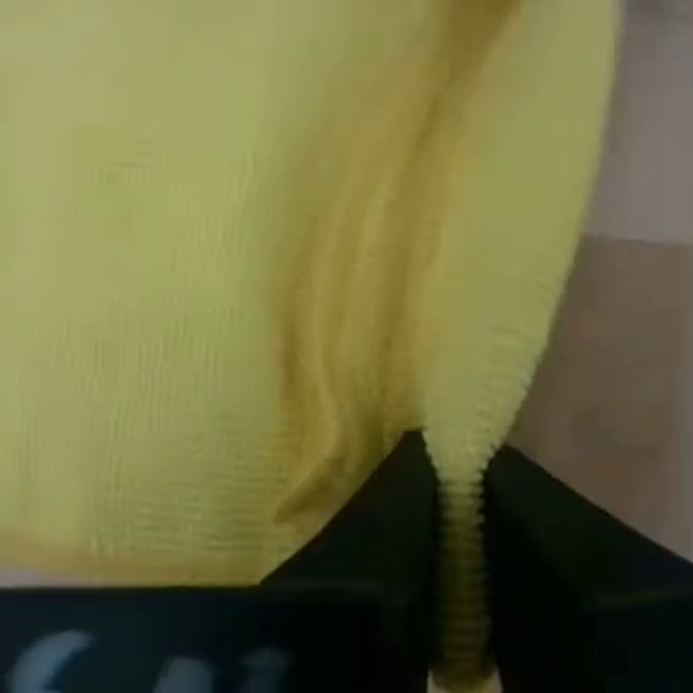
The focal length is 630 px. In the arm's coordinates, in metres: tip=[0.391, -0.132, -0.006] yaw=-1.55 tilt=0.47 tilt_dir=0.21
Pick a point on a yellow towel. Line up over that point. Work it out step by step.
Yellow towel: pixel (210, 212)
Where the gripper would land: (446, 461)
Error right in the image ≈ -0.042 m
Error up in the image ≈ 0.045 m
Image right, in the arm's axes = (cos(yaw), sin(yaw)) = (cos(-1.55), sin(-1.55)) = (0.021, -1.000)
Image up, in the arm's axes = (-sin(yaw), cos(yaw)) = (1.000, 0.021)
Move = error right * image right + error up * image up = -0.042 * (0.021, -1.000) + 0.045 * (1.000, 0.021) = (0.044, 0.043) m
New position = tip + move = (0.391, -0.132) + (0.044, 0.043) = (0.435, -0.089) m
Distance to move = sqrt(0.044^2 + 0.043^2) = 0.062 m
Lined up already (within 0.02 m)? 0.062 >= 0.02, so no
